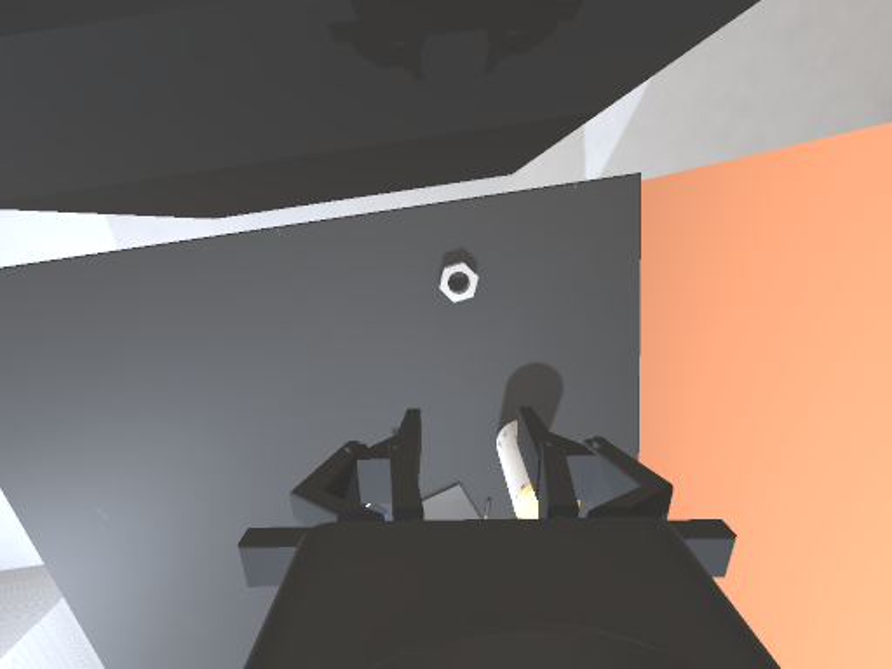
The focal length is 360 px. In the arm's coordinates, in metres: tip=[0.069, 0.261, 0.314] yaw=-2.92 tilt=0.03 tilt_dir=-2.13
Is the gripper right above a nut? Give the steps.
Nut: pixel (464, 291)
Spot straight below the gripper: (446, 297)
Offset right in the picture ≈ 0.019 m
Offset up in the picture ≈ 0.009 m
Picture right, in the arm's axes = (cos(yaw), sin(yaw)) = (cos(-2.92), sin(-2.92)) = (-0.976, -0.220)
Picture up, in the arm's axes = (-sin(yaw), cos(yaw)) = (0.220, -0.976)
Move = offset right * picture right + offset up * picture up = 0.019 * (-0.976, -0.220) + 0.009 * (0.220, -0.976) = (-0.017, -0.013) m
Goal = tip + move = (0.069, 0.261) + (-0.017, -0.013) = (0.052, 0.248) m
Length of the move = sqrt((-0.017)^2 + (-0.013)^2) = 0.021 m
Lined up (within 0.02 m)? 0.021 >= 0.02, so no
